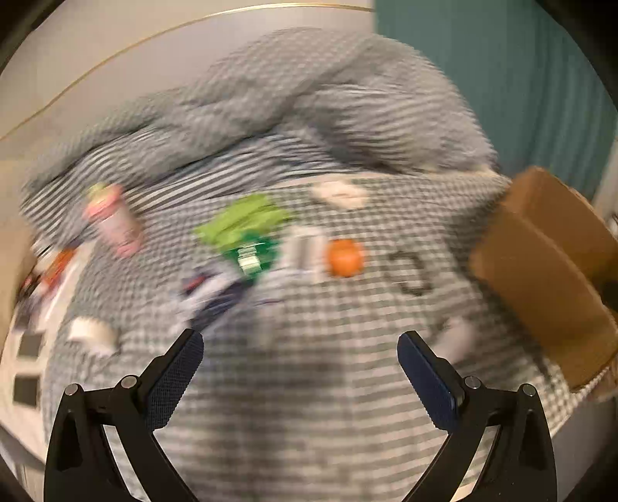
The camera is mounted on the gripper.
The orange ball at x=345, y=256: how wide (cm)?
roughly 5.5 cm
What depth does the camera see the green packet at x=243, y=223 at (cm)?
Roughly 36.9 cm from the viewpoint.
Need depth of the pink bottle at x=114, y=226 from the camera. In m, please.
The pink bottle at x=114, y=226 sits about 0.343 m away.
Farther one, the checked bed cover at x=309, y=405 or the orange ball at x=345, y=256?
The orange ball is the more distant one.
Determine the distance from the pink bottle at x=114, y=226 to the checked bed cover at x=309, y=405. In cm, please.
It comes to 43.8 cm.
